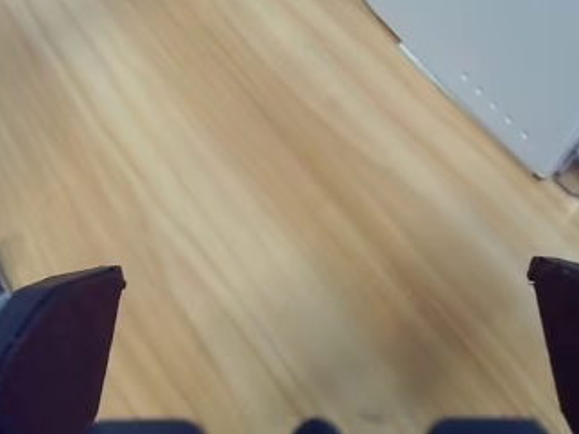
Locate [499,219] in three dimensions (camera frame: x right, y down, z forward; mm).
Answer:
(114, 1, 287)

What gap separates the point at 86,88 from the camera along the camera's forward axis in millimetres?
359

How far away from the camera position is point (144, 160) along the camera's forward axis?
32.9cm

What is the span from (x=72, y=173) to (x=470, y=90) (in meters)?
0.236

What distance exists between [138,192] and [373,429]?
0.188 m

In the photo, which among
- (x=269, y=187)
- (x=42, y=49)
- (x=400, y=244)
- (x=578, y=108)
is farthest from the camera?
(x=42, y=49)

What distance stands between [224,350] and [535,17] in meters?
0.210

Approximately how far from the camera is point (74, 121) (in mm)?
348

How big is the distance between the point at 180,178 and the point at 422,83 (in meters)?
0.156

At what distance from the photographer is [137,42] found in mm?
373

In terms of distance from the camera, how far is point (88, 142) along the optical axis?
33.9 cm

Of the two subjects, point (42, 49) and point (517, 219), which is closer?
point (517, 219)

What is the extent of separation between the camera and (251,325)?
0.274 meters

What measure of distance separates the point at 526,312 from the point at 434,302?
4.6 centimetres

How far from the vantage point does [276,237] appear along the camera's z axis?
0.972ft

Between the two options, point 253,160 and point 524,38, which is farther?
point 253,160

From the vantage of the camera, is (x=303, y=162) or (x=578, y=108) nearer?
(x=578, y=108)

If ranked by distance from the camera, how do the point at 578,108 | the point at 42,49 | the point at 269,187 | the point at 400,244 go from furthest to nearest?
the point at 42,49
the point at 269,187
the point at 400,244
the point at 578,108

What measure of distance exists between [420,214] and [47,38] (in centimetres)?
27.5

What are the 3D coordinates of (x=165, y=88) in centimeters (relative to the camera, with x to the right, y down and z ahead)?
(-7.7, -7.9, 35.3)

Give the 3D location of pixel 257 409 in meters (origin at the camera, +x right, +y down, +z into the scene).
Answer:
(-0.016, 0.095, 0.253)

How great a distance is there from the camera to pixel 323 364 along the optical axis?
26.0 centimetres

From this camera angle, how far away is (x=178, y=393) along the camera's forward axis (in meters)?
0.261
